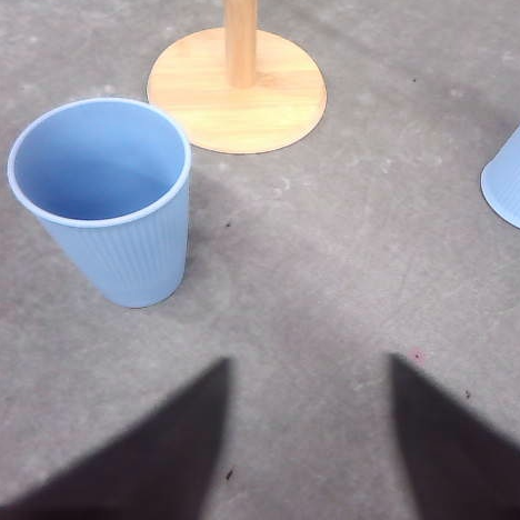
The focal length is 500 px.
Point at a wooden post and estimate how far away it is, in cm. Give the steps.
Pixel: (245, 61)
Edges: (226, 37), (256, 37)
Size in the image = 256 - 226 = 30 px
True size: about 2.3 cm
Distance from the camera = focal length * true size / size in the image = 500 * 2.3 / 30 = 38.3 cm
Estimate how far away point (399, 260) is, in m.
0.358
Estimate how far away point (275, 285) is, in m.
0.337
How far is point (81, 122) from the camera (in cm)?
26.8
